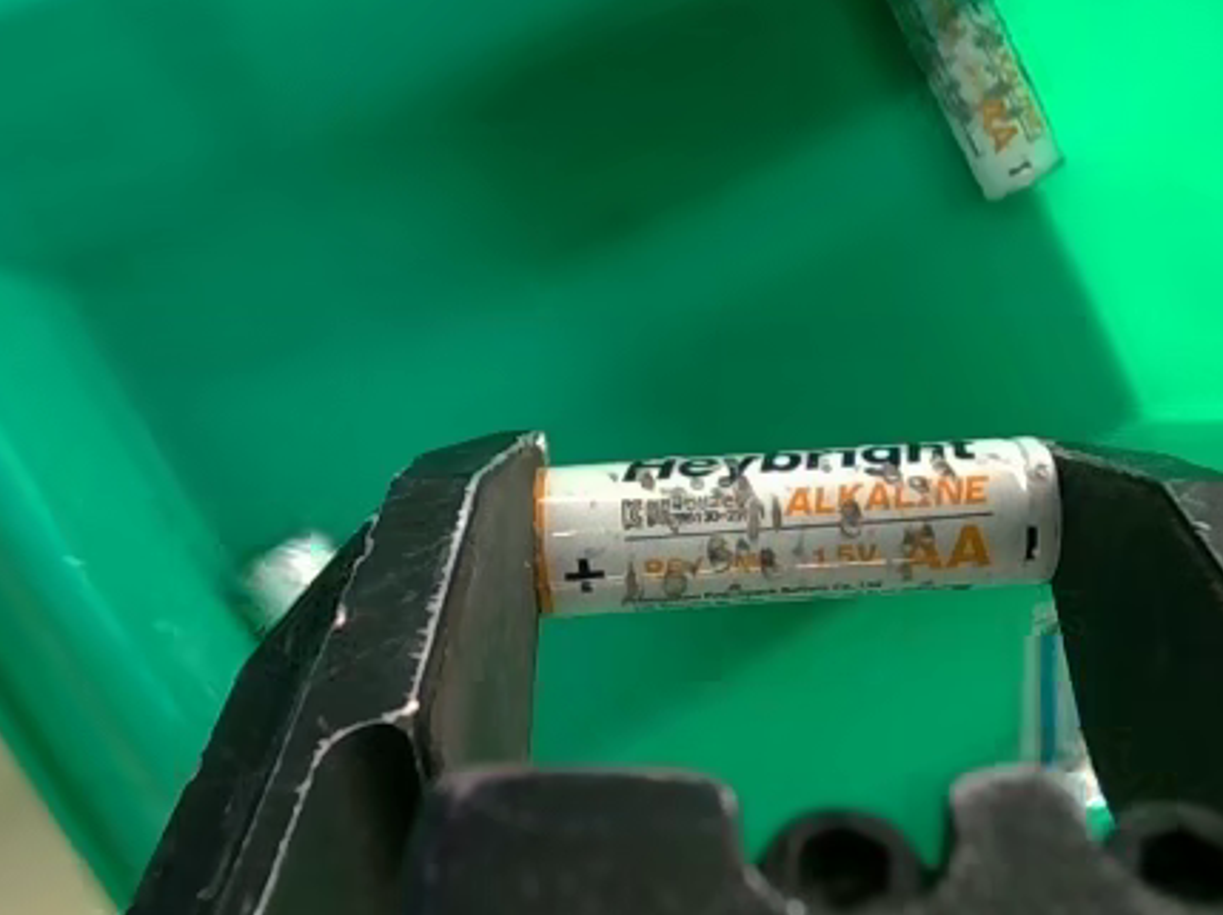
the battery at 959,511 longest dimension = 4.6 cm
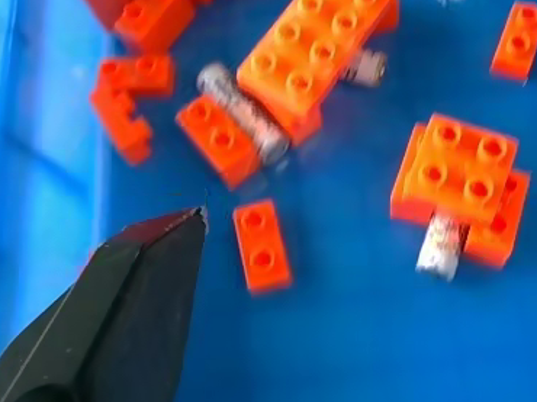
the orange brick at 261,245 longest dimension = 3.1 cm
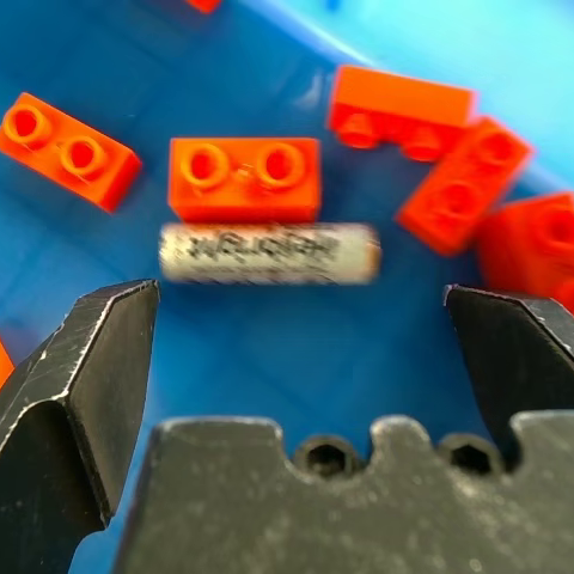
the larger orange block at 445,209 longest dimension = 3.1 cm
